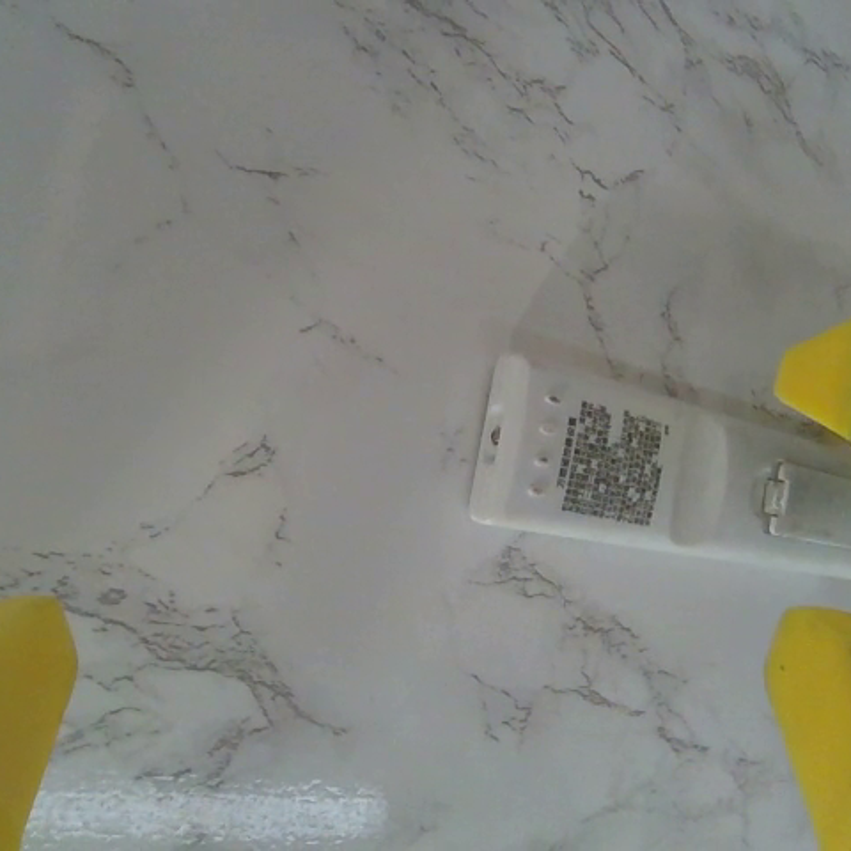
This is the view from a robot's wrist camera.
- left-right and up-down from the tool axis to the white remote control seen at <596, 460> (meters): right by 0.050 and down by 0.036
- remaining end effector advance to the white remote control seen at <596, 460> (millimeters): 103
